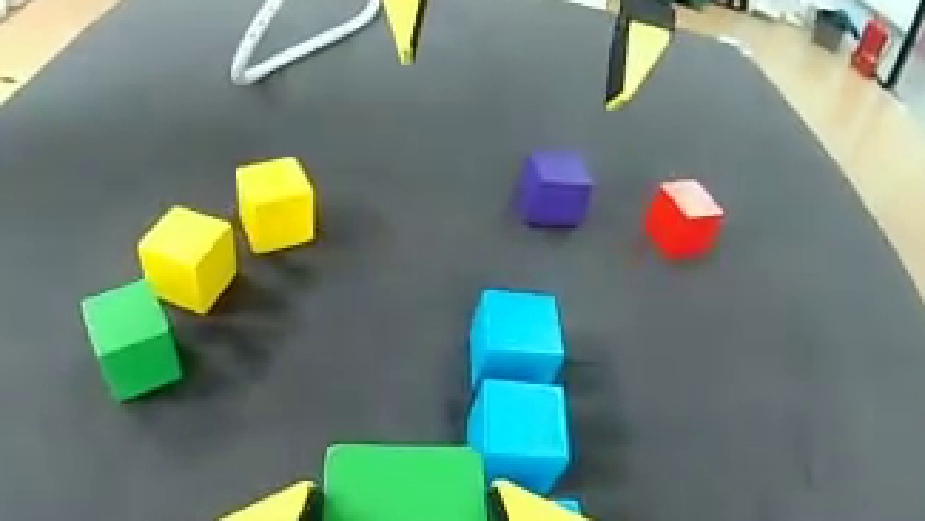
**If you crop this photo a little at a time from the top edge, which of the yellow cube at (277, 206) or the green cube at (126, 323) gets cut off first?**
The yellow cube

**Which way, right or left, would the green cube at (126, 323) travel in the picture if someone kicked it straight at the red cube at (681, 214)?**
Right

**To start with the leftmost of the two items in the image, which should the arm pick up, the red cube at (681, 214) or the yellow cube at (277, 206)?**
The yellow cube

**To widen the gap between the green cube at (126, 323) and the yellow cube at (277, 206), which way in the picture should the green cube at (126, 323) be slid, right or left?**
Left

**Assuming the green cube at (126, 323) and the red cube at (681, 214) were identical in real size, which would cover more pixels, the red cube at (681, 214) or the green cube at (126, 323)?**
The green cube

